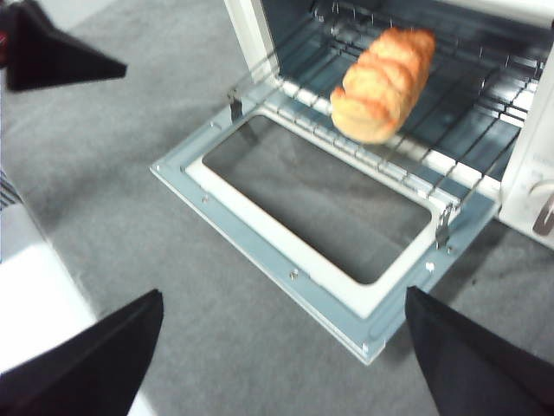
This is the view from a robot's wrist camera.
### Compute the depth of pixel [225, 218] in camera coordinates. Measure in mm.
358 mm.

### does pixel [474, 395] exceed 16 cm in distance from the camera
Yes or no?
No.

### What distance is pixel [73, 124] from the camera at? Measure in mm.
548 mm.

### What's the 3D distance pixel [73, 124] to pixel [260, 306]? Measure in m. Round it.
0.40 m.

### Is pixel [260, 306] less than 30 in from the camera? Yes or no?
Yes.

